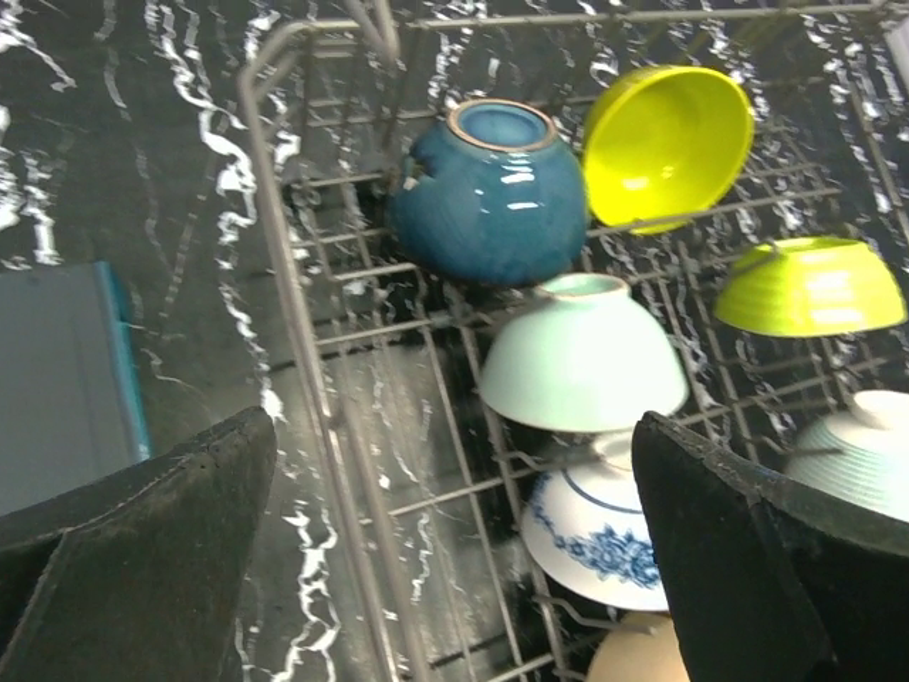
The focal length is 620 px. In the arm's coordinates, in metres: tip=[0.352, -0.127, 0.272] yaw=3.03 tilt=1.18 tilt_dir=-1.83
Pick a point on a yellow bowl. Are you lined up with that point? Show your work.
Yellow bowl: pixel (810, 287)
Where the gripper would land, going straight down: (325, 480)
Gap right in the image ≈ 0.265 m
Gap up in the image ≈ 0.111 m
Image right, in the arm's axes = (cos(yaw), sin(yaw)) = (cos(3.03), sin(3.03)) = (-0.994, 0.111)
Image up, in the arm's axes = (-sin(yaw), cos(yaw)) = (-0.111, -0.994)
Move = gap right * image right + gap up * image up = 0.265 * (-0.994, 0.111) + 0.111 * (-0.111, -0.994) = (-0.276, -0.081) m
Goal = tip + move = (0.352, -0.127) + (-0.276, -0.081) = (0.076, -0.208) m
Length of the move = sqrt((-0.276)^2 + (-0.081)^2) = 0.288 m
Lined up (within 0.02 m)? 0.288 >= 0.02, so no
